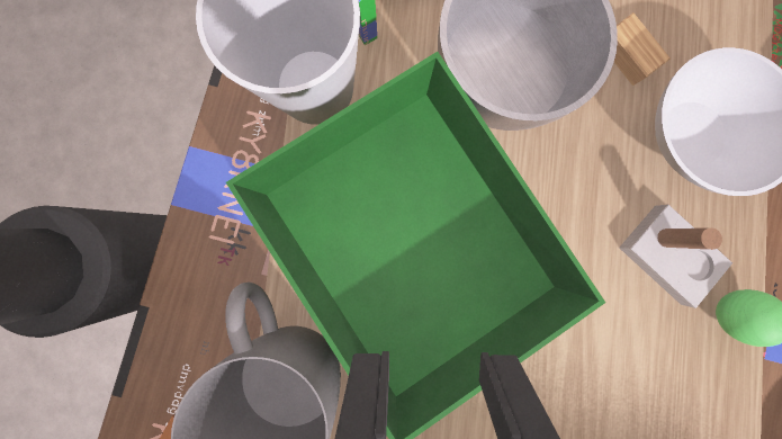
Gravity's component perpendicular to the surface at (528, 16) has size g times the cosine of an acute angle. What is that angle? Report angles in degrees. 1 degree.
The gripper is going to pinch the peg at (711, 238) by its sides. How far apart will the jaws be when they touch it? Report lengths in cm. 1.4 centimeters.
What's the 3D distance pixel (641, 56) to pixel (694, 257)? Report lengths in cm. 15.8 centimeters.
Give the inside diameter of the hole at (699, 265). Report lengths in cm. 2.3 centimeters.
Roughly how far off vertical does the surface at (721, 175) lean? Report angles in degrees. 42 degrees.
